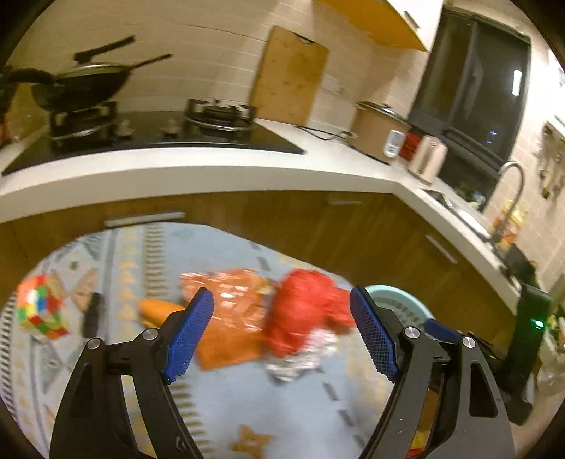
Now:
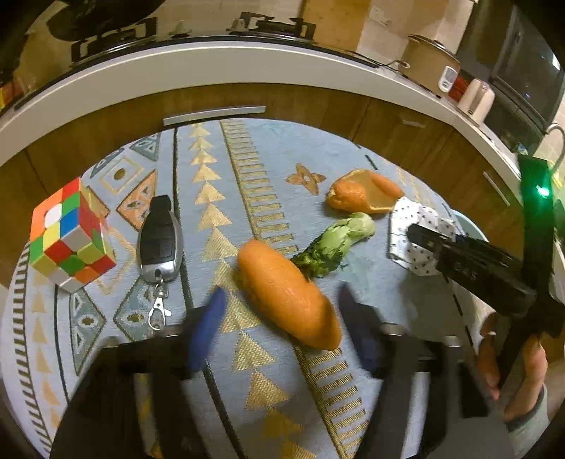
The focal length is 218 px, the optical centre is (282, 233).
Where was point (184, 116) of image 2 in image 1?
[120, 220]
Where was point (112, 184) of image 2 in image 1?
[69, 273]
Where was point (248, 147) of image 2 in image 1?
[158, 256]
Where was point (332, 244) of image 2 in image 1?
hidden
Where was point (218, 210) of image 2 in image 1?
[130, 308]
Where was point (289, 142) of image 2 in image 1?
[193, 250]
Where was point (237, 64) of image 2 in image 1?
[154, 179]
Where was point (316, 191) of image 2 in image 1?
hidden
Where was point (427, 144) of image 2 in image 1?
[368, 216]
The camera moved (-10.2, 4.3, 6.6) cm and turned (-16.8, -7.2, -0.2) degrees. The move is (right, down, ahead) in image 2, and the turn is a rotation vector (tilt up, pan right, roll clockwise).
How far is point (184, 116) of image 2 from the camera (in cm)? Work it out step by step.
In image 1: (120, 220)
Lens distortion: too large to triangulate
Depth by eye: about 23.2 cm
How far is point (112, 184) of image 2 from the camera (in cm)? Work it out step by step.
In image 1: (69, 273)
Lens distortion: too large to triangulate
Depth by eye: about 17.1 cm
